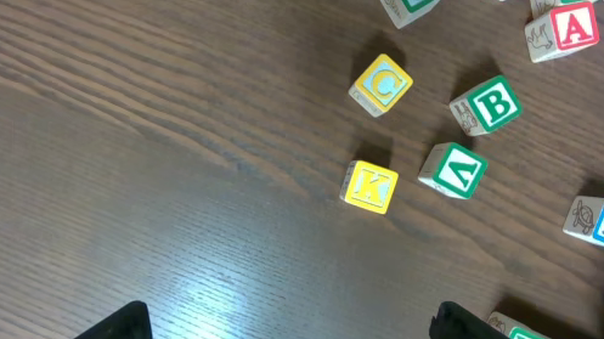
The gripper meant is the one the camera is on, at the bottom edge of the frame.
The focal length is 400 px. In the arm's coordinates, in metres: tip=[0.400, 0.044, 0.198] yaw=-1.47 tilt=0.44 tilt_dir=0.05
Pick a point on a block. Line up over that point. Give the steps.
Block: pixel (378, 89)
Going straight down, the gripper lands at: (280, 225)
Offset right in the picture ≈ 0.066 m
Offset up in the picture ≈ 0.097 m
Picture right, in the arm's axes = (cos(yaw), sin(yaw)) = (cos(-1.47), sin(-1.47)) = (0.101, -0.995)
Picture up, in the arm's axes = (-sin(yaw), cos(yaw)) = (0.995, 0.101)
Move = offset right × picture right + offset up × picture up = 0.066 × (0.101, -0.995) + 0.097 × (0.995, 0.101) = (0.103, -0.056) m
New position = tip + move = (0.400, 0.044) + (0.103, -0.056) = (0.503, -0.012) m
Length of the move = √(0.103² + (-0.056)²) = 0.117 m
Lined up before moving (within 0.02 m)? 0.117 ≥ 0.02, so no
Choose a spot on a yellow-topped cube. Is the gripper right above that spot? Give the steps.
Yellow-topped cube: pixel (371, 180)
Going straight down, the gripper lands at: (280, 225)
Offset right in the picture ≈ 0.062 m
Offset up in the picture ≈ 0.035 m
Picture right, in the arm's axes = (cos(yaw), sin(yaw)) = (cos(-1.47), sin(-1.47)) = (0.101, -0.995)
Picture up, in the arm's axes = (-sin(yaw), cos(yaw)) = (0.995, 0.101)
Move = offset right × picture right + offset up × picture up = 0.062 × (0.101, -0.995) + 0.035 × (0.995, 0.101) = (0.041, -0.058) m
New position = tip + move = (0.400, 0.044) + (0.041, -0.058) = (0.441, -0.014) m
Length of the move = √(0.041² + (-0.058)²) = 0.071 m
Lined up (within 0.02 m)? 0.071 ≥ 0.02, so no
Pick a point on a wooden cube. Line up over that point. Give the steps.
Wooden cube: pixel (562, 32)
Going straight down, the gripper lands at: (280, 225)
Offset right in the picture ≈ 0.191 m
Offset up in the picture ≈ 0.137 m
Picture right, in the arm's axes = (cos(yaw), sin(yaw)) = (cos(-1.47), sin(-1.47)) = (0.101, -0.995)
Picture up, in the arm's axes = (-sin(yaw), cos(yaw)) = (0.995, 0.101)
Move = offset right × picture right + offset up × picture up = 0.191 × (0.101, -0.995) + 0.137 × (0.995, 0.101) = (0.156, -0.176) m
New position = tip + move = (0.400, 0.044) + (0.156, -0.176) = (0.556, -0.132) m
Length of the move = √(0.156² + (-0.176)²) = 0.235 m
Lined up before moving (within 0.02 m)? 0.235 ≥ 0.02, so no
